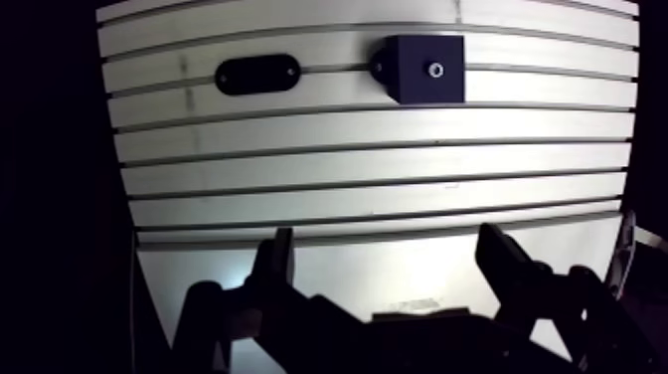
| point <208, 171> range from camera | 19.4 inches. |
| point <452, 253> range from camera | 20.7 inches. |
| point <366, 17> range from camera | 16.6 inches. |
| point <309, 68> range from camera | 17.7 inches. |
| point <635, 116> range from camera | 18.0 inches. |
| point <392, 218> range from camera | 20.4 inches. |
